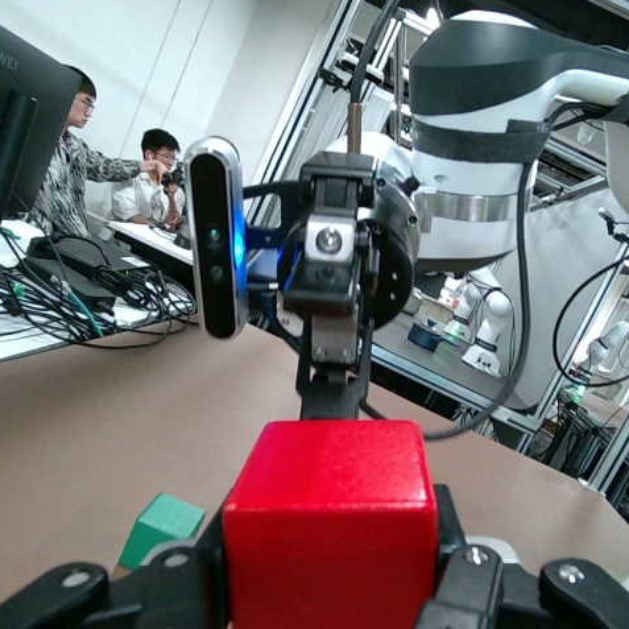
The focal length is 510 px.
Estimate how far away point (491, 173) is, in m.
0.39
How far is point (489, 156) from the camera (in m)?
0.38
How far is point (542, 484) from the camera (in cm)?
140.6
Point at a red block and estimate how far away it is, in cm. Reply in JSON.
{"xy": [330, 509], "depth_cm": 11.6}
